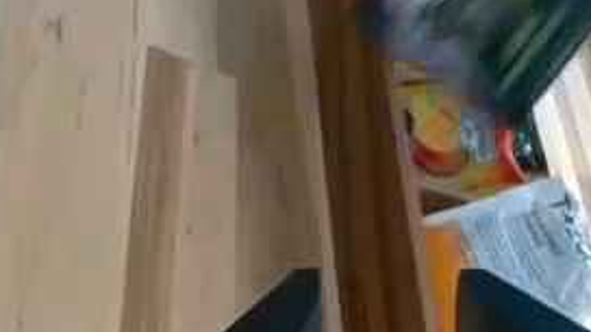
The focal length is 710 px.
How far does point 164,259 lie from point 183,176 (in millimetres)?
37

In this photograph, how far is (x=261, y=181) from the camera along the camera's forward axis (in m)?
0.310

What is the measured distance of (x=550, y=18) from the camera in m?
0.238

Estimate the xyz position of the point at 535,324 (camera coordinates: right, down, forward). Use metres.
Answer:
(0.029, 0.019, 0.082)

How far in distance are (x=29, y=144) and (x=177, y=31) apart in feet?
0.313

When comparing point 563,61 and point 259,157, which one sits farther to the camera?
point 259,157

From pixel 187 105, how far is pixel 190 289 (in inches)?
3.28

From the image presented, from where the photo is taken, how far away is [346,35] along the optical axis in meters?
0.349

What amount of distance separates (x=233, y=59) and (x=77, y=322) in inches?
5.85

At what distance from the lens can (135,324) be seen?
0.245 meters

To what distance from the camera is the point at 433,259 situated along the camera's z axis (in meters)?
0.283

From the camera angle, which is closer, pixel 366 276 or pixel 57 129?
pixel 57 129

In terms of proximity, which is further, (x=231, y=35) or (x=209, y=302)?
(x=231, y=35)

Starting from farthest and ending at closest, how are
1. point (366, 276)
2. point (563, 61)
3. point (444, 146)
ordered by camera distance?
1. point (444, 146)
2. point (366, 276)
3. point (563, 61)

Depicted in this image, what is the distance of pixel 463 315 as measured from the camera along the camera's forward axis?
0.318 feet

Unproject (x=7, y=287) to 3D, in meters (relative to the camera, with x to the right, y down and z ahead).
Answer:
(-0.090, 0.038, 0.227)

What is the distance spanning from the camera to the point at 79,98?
27.6 centimetres

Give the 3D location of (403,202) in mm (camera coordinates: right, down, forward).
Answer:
(44, 15, 285)

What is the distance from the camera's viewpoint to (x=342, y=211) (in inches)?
12.41

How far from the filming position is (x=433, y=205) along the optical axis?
0.990 feet

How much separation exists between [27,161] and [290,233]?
0.110 m

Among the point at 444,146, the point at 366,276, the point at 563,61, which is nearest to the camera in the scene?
the point at 563,61

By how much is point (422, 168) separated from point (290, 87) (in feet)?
0.251
